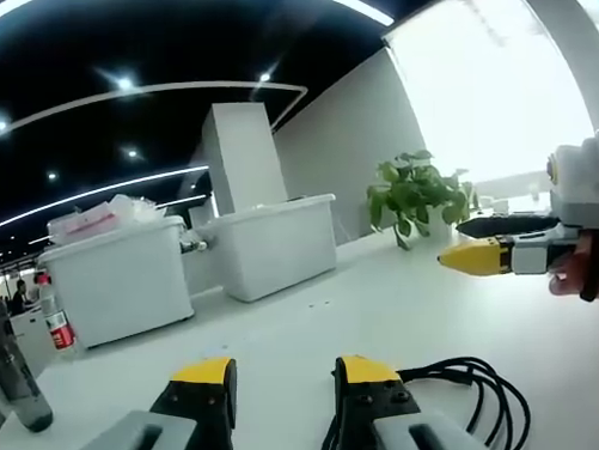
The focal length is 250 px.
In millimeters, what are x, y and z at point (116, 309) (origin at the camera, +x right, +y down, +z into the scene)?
(-439, 199, 465)

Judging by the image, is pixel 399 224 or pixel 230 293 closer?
pixel 230 293

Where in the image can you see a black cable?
(500, 396)

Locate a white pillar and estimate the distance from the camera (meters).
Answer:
(243,154), 2.815 meters

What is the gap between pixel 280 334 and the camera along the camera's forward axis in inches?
15.63

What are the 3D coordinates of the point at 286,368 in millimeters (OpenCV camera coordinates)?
(-15, 182, 287)

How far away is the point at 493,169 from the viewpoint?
1.65 metres

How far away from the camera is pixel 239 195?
272.0 cm

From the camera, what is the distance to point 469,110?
5.536 feet

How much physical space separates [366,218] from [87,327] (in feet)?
9.65

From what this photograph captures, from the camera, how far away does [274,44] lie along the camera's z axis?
2.22m

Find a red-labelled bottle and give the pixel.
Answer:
[55,326]

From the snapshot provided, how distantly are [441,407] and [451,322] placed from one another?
15.7cm

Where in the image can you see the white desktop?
[289,303]

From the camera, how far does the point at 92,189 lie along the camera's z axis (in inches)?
133.72

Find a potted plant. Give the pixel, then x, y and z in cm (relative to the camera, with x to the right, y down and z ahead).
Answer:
(416,196), at (36.2, -8.9, 72.0)

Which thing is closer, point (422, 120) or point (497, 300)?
point (497, 300)

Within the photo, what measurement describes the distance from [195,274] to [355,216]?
2.46m

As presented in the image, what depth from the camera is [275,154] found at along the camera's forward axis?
3055 mm

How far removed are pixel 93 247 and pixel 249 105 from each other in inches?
117.27

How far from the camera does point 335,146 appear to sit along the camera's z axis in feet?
10.49

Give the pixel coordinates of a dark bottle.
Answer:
(8, 358)

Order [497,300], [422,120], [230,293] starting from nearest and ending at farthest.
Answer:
1. [497,300]
2. [230,293]
3. [422,120]
